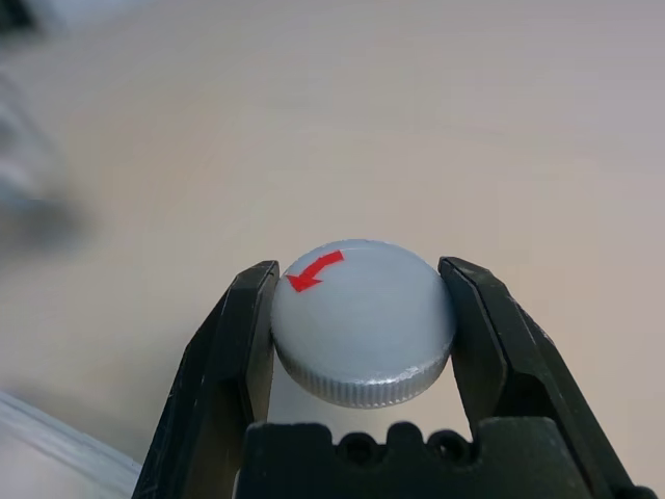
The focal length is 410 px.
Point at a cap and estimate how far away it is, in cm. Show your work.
Position in the image: (363, 320)
Opposite edges: (272, 336), (451, 312)
Span in pixels = sqrt((451 - 272)^2 + (336 - 312)^2) = 181 px
Physical span: about 4.9 cm
Depth = focal length * physical span / span in pixels = 410 * 4.9 / 181 = 11.1 cm
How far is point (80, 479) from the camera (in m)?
0.191
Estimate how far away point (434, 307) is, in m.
0.112
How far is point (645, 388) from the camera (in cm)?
20.1
